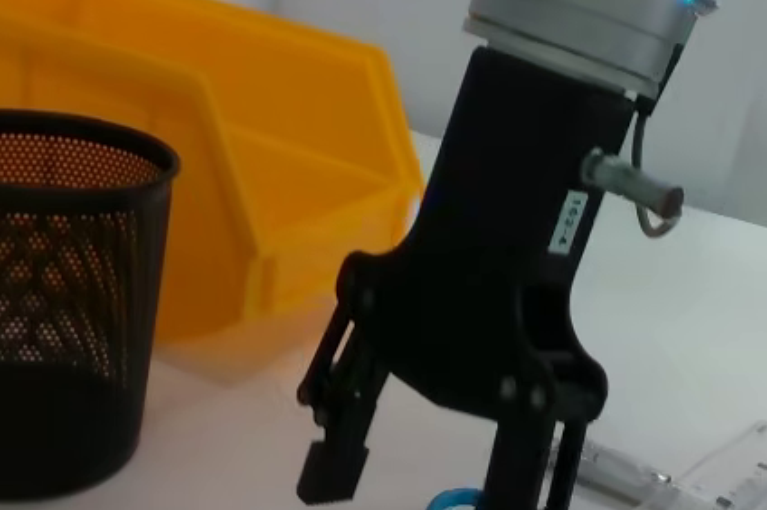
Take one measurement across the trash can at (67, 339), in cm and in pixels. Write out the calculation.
Physical span ≈ 12.6 cm
Edges: (67, 116), (67, 492)
Apparent span = 492 - 116 = 376 px
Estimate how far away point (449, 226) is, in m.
0.274
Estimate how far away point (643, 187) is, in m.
0.267
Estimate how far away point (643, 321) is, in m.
0.596
